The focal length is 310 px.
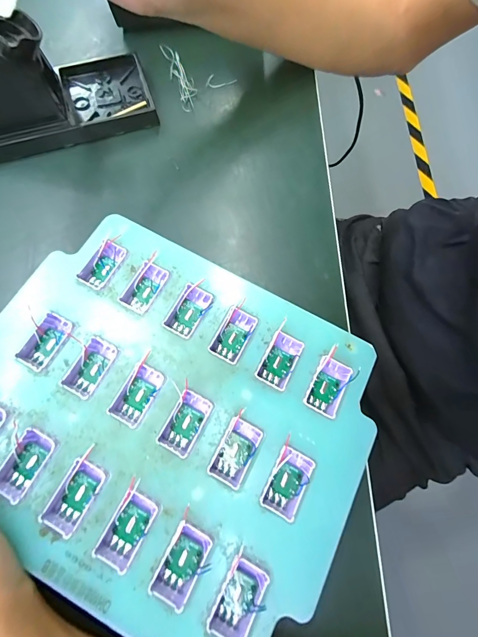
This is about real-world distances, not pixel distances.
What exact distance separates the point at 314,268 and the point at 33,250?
0.706 ft

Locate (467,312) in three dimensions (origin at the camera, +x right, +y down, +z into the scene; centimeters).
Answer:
(23.4, -0.8, 30.3)

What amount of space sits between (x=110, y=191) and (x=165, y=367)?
0.162 meters

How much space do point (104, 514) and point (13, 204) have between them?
0.232 meters

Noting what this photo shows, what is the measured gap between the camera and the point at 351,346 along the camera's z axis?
191 millimetres

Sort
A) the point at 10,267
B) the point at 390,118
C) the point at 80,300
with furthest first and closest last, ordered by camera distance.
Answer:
1. the point at 390,118
2. the point at 10,267
3. the point at 80,300

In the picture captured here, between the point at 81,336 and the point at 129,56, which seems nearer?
the point at 81,336

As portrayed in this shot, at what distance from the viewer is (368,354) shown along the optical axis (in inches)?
7.47

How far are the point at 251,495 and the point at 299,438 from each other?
3.8 cm

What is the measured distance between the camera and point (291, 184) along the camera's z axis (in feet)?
0.820

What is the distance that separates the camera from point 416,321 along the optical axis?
0.365 m

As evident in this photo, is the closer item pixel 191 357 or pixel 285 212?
pixel 191 357

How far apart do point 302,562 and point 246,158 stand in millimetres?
274

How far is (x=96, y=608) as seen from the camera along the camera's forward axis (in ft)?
0.560

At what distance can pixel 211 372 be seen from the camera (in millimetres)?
190

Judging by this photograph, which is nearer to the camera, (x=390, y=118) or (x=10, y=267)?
(x=10, y=267)

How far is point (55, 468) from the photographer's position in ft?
0.597

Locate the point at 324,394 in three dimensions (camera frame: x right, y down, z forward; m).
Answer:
(0.053, 0.044, 0.194)

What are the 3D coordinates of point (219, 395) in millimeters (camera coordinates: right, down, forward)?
(-10, 42, 188)

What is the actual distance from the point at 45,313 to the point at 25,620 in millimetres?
142

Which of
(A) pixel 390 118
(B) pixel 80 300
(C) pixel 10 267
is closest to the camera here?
(B) pixel 80 300

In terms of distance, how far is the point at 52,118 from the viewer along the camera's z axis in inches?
9.44

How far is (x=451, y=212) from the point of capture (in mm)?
356
